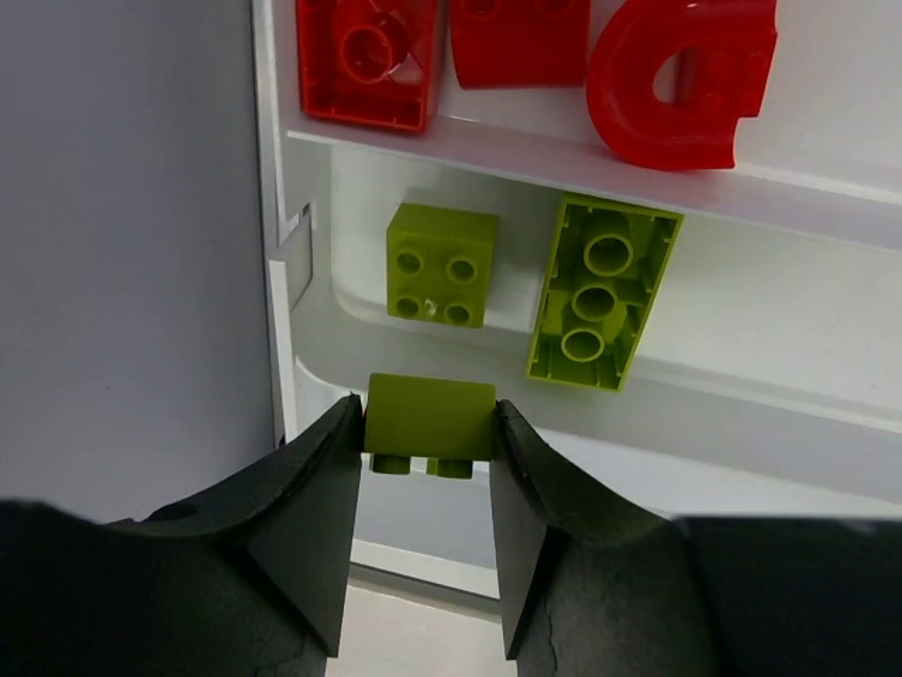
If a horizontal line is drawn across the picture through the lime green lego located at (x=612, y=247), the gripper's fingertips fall below it.
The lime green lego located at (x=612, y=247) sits 0.069 metres from the gripper's fingertips.
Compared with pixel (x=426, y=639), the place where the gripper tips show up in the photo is higher.
